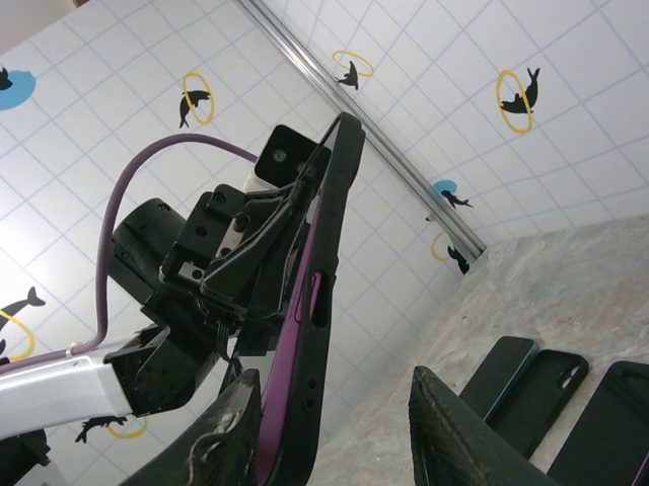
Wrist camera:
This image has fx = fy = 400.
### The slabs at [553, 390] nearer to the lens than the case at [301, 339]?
No.

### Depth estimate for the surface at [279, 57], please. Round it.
88 centimeters.

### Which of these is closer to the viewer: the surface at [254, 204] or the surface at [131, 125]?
The surface at [254, 204].

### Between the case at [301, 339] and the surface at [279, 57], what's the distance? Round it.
89 centimeters.

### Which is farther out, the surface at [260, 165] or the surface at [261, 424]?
The surface at [260, 165].

